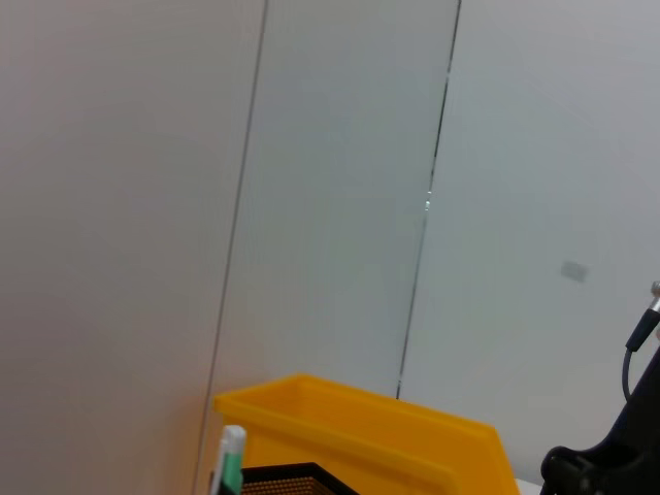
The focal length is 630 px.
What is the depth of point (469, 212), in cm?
84.3
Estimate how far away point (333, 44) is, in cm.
61.4
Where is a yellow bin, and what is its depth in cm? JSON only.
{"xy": [335, 420], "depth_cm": 56.4}
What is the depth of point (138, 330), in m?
0.45
